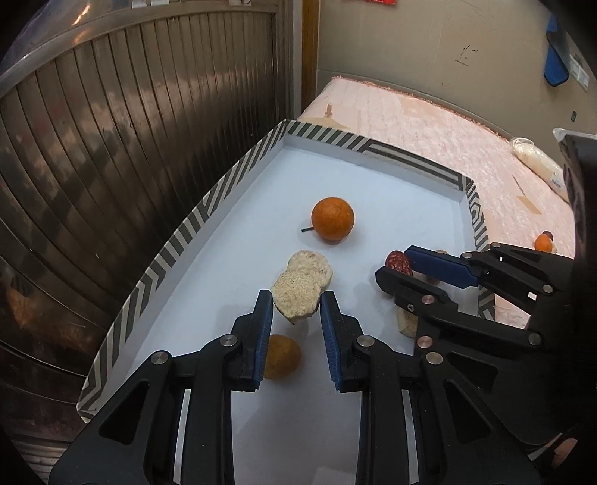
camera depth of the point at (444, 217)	201 mm
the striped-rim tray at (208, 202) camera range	164 mm
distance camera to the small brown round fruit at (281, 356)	112 mm
